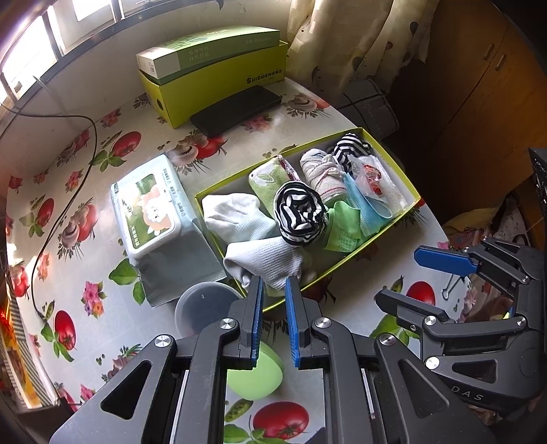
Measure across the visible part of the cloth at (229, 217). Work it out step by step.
Real size ≈ 6.6 cm
Endpoints: (204, 221), (263, 213)
Apparent size = sqrt((263 - 204)^2 + (221 - 213)^2) = 60 px
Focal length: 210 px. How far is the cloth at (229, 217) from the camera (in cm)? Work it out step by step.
Distance from the camera = focal length * real size / apparent size = 210 * 6.6 / 60 = 23.1 cm
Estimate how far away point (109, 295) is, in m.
0.215
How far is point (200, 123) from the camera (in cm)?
31.3
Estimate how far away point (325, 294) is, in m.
0.237
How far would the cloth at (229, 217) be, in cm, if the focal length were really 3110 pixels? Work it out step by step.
Distance from the camera = focal length * real size / apparent size = 3110 * 6.6 / 60 = 342.1 cm
